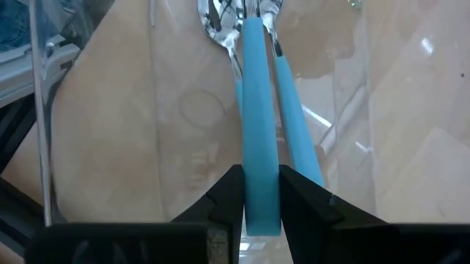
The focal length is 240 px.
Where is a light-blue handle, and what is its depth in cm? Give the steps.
Position in the image: (258, 125)
Edge pixels: (256, 17), (262, 234)
Size in the image = √((262 - 256)² + (234 - 17)²) = 217 px
Actual size ≈ 9.2 cm
Distance from the camera = focal length · actual size / size in the image = 240 · 9.2 / 217 = 10.2 cm
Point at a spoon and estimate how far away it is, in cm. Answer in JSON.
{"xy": [221, 13], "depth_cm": 15.7}
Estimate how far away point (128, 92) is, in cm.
16.9
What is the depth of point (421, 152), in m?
0.160
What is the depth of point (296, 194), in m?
0.078
